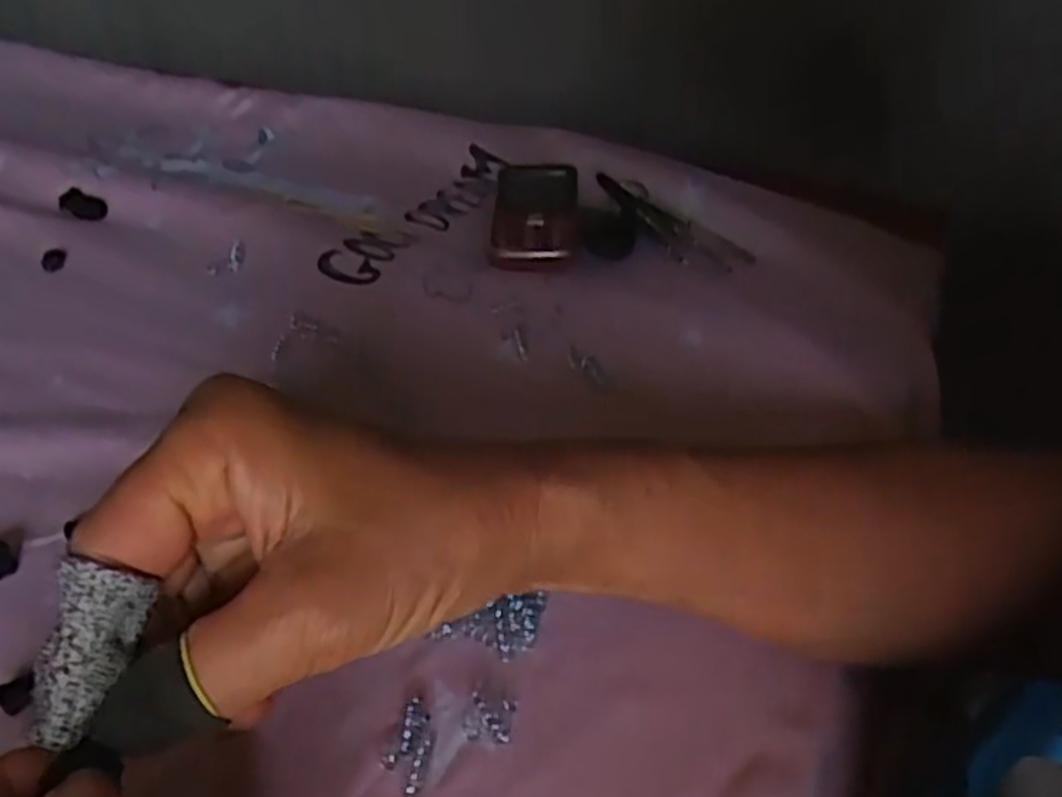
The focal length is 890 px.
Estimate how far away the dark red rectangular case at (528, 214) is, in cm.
55.0
